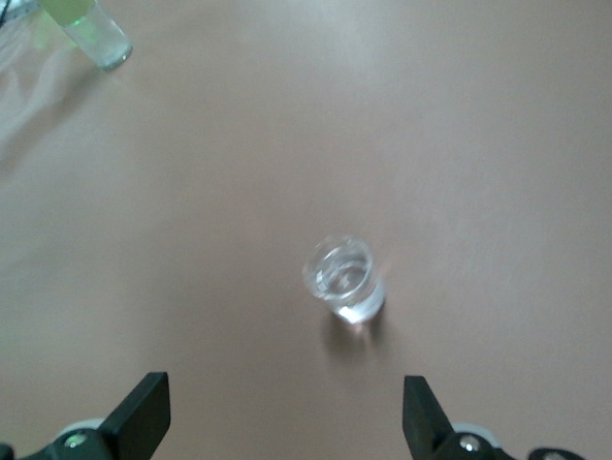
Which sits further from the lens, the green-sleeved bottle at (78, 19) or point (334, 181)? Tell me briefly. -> The green-sleeved bottle at (78, 19), by depth.
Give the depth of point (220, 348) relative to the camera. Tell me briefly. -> Roughly 344 millimetres from the viewpoint.
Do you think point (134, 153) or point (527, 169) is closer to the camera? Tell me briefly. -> Point (527, 169), by the look of it.
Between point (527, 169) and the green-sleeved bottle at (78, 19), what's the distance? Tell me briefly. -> Roughly 674 millimetres in a straight line.
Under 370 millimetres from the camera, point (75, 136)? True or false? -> false
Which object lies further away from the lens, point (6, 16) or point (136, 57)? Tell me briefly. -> Probably point (6, 16).
